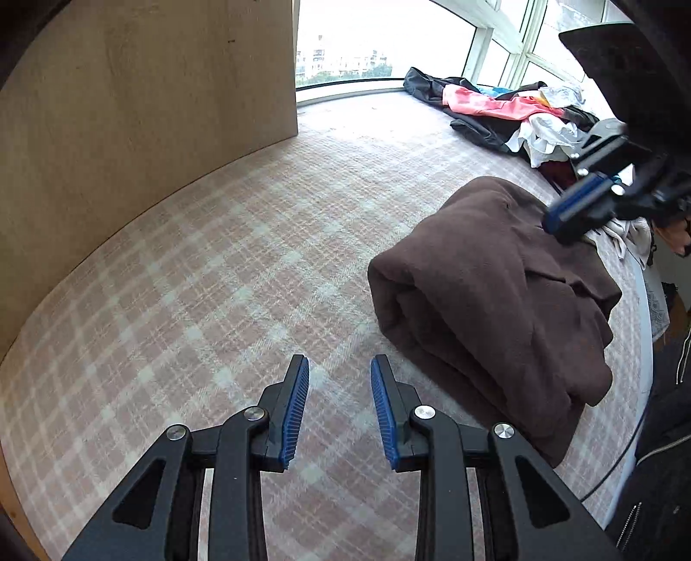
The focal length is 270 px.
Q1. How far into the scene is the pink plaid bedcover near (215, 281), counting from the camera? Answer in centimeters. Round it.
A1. ~21 centimeters

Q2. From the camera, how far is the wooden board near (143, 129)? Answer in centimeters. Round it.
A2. ~19 centimeters

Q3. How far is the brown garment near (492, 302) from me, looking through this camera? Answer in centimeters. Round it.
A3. ~14 centimeters

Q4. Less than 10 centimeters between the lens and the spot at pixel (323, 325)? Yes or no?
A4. no

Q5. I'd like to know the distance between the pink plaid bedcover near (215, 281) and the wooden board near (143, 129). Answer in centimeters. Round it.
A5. ~20 centimeters

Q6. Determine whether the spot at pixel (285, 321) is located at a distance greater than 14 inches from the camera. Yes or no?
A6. no

